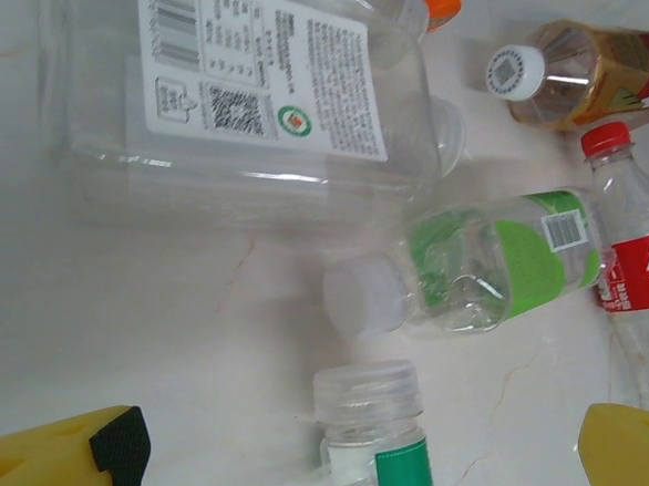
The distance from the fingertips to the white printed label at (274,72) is 12 cm.
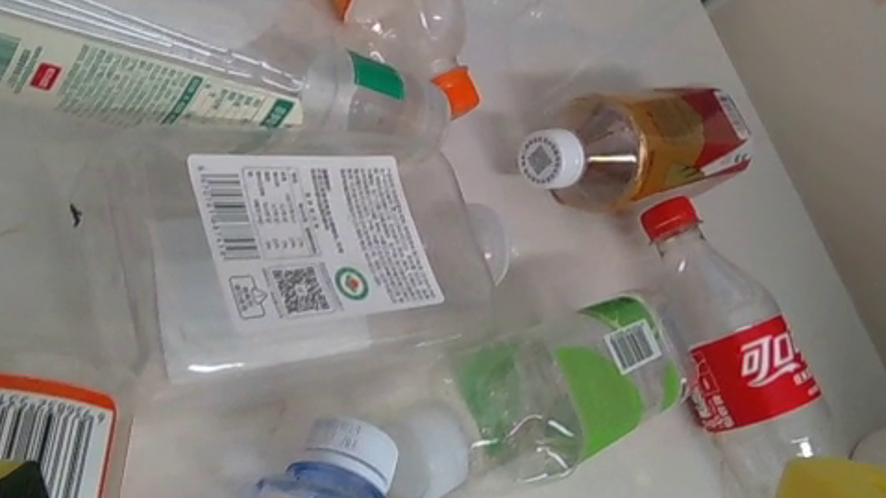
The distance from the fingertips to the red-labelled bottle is 33 cm.
